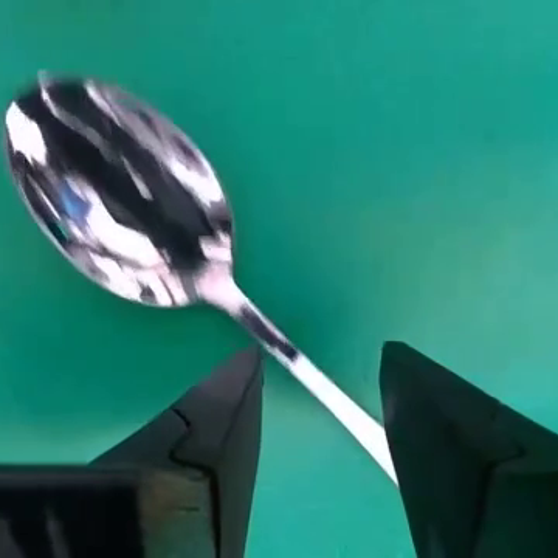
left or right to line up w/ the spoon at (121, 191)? Left.
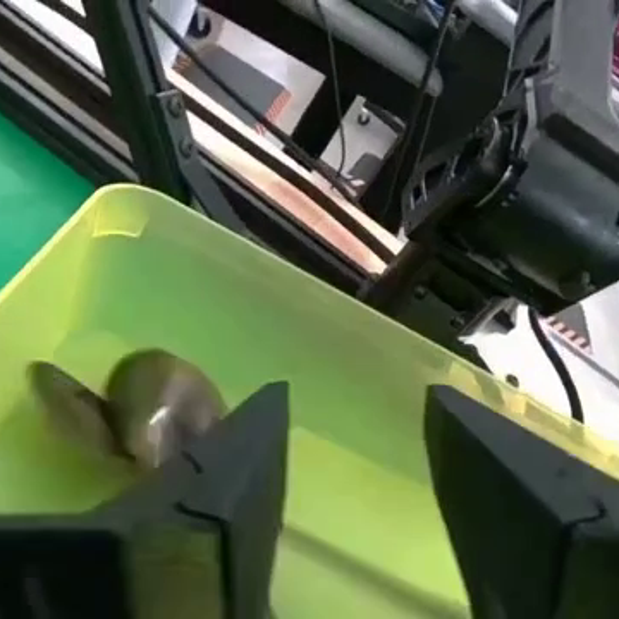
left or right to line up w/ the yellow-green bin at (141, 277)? Left.
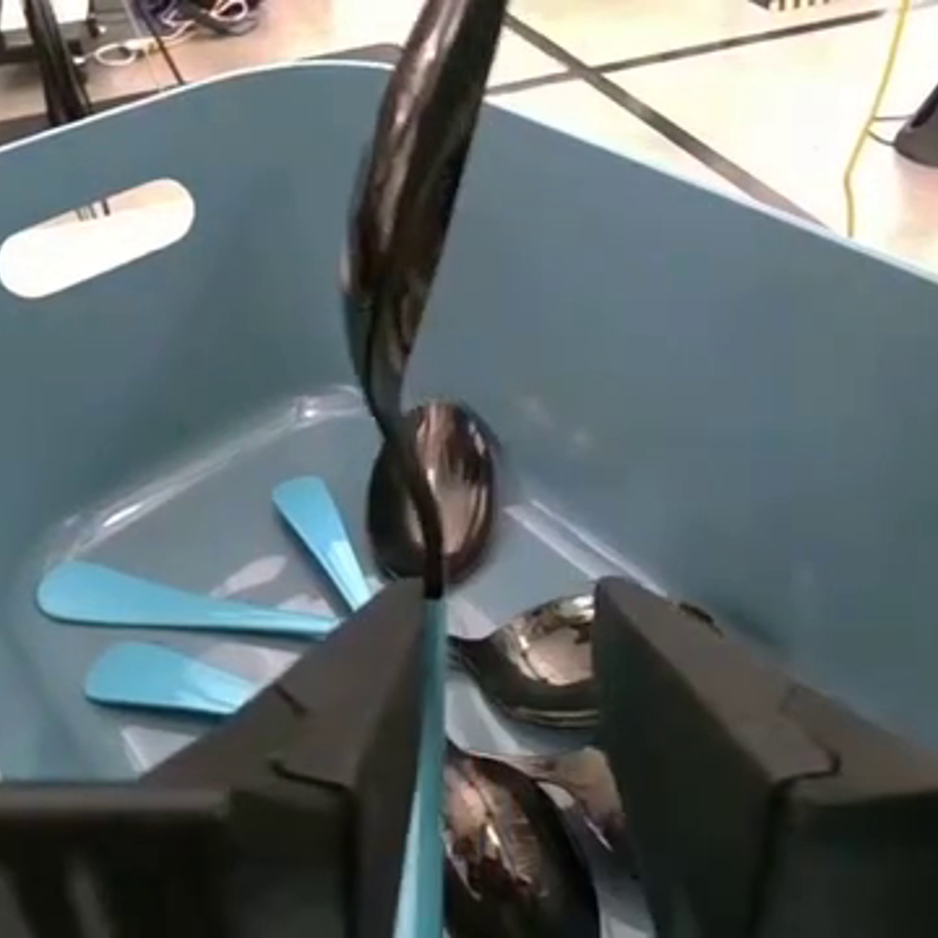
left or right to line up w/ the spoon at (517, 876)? Right.
